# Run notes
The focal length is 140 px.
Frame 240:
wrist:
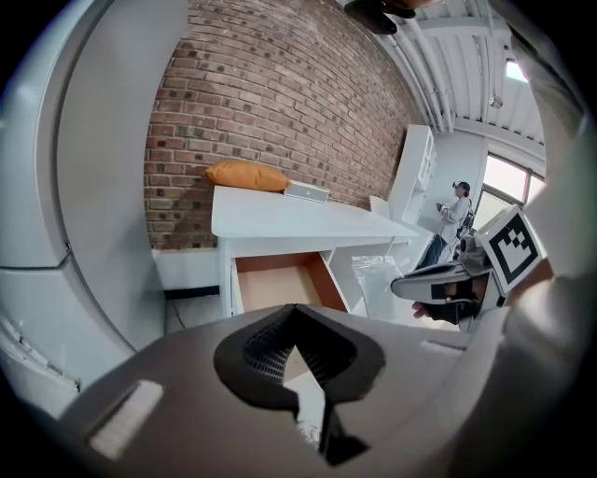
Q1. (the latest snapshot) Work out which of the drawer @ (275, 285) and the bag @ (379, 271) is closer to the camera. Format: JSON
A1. {"value": "bag"}

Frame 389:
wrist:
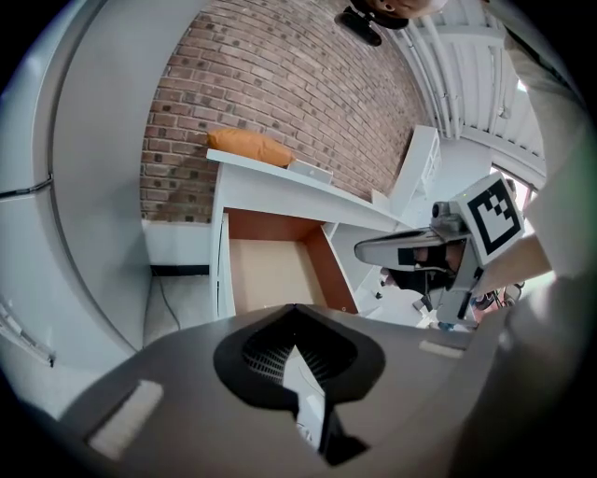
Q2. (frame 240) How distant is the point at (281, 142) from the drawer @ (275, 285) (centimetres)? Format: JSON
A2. {"value_cm": 75.6}

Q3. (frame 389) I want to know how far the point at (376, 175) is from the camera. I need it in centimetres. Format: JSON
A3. {"value_cm": 131.6}

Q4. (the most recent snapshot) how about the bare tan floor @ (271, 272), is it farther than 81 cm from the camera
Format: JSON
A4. {"value": false}

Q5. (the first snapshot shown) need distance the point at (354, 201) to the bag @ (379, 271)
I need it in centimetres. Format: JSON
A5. {"value_cm": 129.1}

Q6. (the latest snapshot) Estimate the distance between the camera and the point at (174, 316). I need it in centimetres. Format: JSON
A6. {"value_cm": 54.2}

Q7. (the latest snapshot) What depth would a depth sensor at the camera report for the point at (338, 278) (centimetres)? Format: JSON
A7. {"value_cm": 37.7}

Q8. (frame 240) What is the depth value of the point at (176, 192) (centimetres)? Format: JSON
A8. {"value_cm": 55.4}

